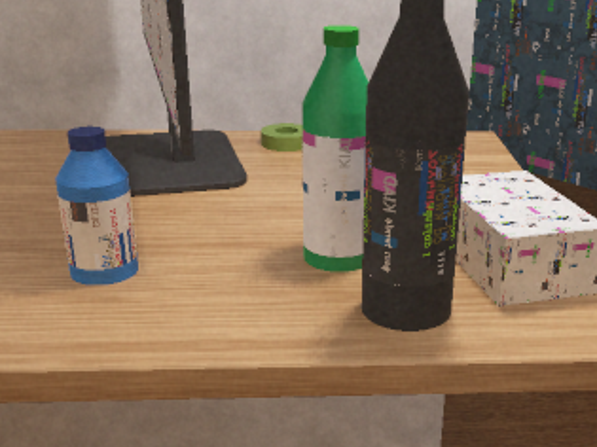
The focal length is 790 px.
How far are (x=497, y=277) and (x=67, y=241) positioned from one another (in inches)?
14.63

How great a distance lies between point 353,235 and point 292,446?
1077mm

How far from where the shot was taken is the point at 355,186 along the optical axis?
700 mm

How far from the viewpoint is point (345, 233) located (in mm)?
715

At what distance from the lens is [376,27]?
1.350 meters

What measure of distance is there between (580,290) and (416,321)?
0.534 feet

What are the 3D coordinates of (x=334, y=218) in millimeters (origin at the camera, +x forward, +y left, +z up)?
(709, -33, 4)

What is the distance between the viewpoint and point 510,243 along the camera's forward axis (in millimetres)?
640

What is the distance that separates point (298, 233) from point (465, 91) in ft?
0.945

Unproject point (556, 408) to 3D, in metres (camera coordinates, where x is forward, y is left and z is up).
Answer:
(1.919, -0.644, -0.461)

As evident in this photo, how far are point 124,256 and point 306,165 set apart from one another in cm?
17.9

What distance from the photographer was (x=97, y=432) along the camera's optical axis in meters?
1.673

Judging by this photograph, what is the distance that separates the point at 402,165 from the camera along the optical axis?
1.892ft

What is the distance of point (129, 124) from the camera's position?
141.9cm

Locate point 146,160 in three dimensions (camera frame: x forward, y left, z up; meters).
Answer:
(1.004, 0.185, 0.077)

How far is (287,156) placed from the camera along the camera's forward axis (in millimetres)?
1049

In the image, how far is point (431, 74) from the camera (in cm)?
55.7

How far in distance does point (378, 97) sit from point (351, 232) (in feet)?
0.568
